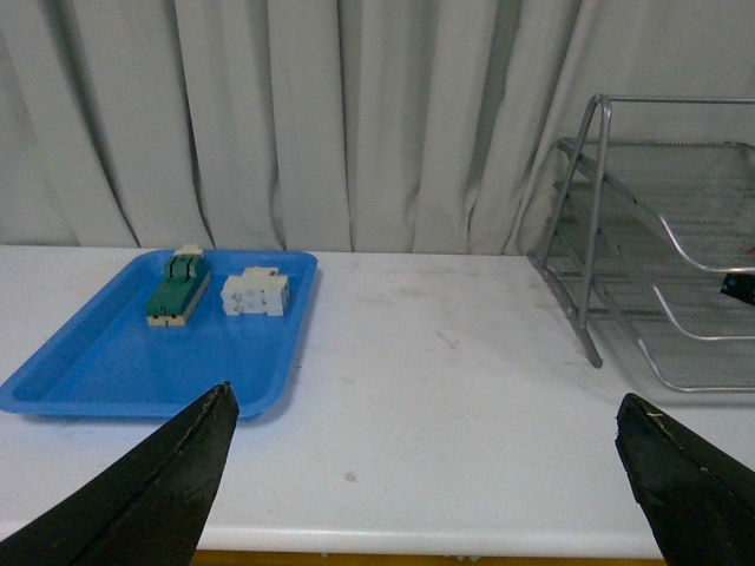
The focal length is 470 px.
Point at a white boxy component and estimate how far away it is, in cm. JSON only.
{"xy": [256, 294], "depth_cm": 58.9}
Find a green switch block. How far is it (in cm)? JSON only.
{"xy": [178, 289], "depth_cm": 60.3}
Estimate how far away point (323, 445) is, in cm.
42.0
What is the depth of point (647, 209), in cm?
44.1
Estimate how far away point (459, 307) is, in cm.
62.1
